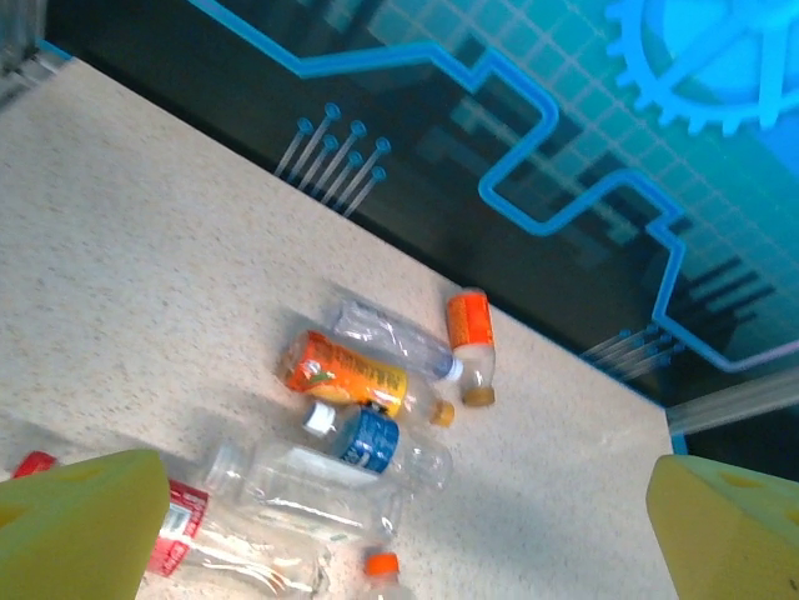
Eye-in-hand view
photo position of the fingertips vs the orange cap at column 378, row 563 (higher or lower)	higher
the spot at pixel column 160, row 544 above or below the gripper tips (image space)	below
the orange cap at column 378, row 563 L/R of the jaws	left
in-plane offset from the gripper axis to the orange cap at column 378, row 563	left 2cm, then down 35cm
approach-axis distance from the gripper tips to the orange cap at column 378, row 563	22cm
